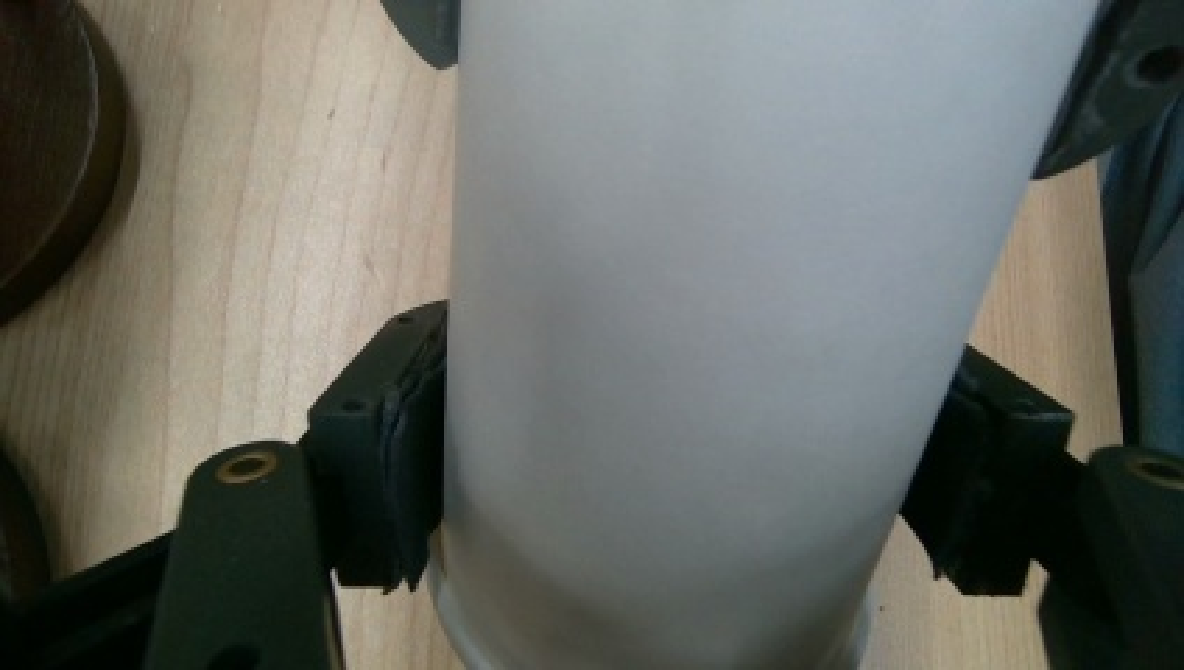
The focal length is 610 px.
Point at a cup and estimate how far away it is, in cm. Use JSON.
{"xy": [713, 322], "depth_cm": 4.0}
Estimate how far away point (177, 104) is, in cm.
14.2
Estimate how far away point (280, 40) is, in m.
0.148
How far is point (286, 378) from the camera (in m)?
0.135
